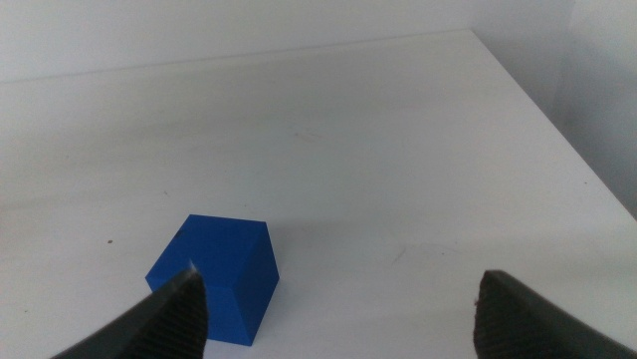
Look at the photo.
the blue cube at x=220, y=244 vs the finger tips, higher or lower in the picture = higher
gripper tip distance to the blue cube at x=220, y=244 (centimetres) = 14
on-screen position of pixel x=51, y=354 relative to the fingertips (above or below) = below
